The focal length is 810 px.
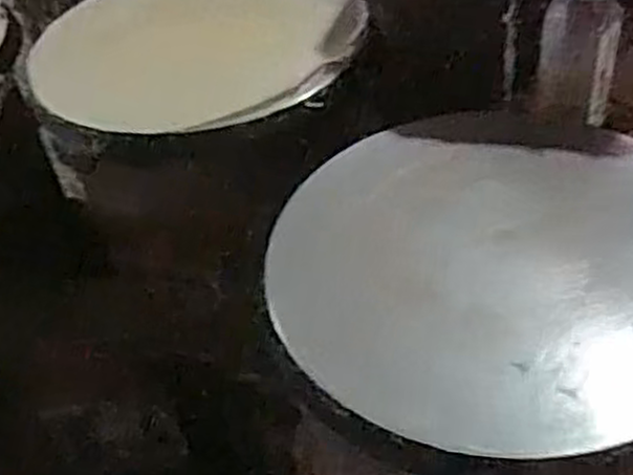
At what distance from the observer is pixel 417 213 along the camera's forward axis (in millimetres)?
714

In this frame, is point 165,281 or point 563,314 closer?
point 563,314

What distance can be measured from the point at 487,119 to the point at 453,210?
12.4cm

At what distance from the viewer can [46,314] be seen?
111.9cm

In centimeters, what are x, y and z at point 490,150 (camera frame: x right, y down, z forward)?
(16.4, -8.2, 75.2)

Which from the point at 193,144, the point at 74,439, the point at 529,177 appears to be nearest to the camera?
the point at 529,177

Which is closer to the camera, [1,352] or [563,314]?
[563,314]

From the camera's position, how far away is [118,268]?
3.501 ft

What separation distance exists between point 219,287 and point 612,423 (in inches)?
24.10

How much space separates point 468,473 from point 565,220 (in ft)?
0.813

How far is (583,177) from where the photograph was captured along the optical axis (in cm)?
71.3

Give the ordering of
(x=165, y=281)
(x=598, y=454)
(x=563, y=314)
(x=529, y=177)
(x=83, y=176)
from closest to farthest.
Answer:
1. (x=598, y=454)
2. (x=563, y=314)
3. (x=529, y=177)
4. (x=83, y=176)
5. (x=165, y=281)

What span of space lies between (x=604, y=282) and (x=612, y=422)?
4.93 inches

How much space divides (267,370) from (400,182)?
0.469 meters

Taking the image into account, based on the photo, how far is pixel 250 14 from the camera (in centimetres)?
98.8

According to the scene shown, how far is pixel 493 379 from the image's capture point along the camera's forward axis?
0.562 metres

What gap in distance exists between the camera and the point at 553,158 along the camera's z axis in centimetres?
73.4

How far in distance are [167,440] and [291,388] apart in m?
0.217

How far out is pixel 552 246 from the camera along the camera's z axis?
0.649m

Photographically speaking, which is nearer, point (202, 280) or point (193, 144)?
point (193, 144)

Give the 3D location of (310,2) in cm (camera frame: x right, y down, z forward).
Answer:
(-0.6, -27.8, 96.5)

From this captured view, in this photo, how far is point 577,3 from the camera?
862 millimetres

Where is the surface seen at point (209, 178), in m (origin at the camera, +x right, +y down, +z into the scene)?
(-0.118, -0.065, 0.918)
